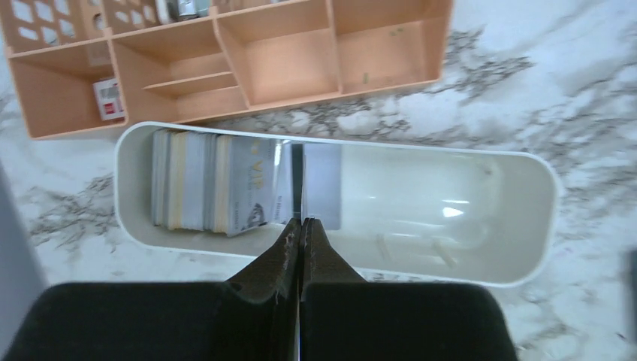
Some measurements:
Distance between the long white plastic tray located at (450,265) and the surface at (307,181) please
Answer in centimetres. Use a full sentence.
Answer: The distance separating the long white plastic tray located at (450,265) and the surface at (307,181) is roughly 15.6 cm.
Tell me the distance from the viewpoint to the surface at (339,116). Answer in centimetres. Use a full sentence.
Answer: The camera sees the surface at (339,116) at a depth of 31.4 cm.
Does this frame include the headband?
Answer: no
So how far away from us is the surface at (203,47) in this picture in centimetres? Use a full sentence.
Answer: In this image, the depth of the surface at (203,47) is roughly 28.3 cm.
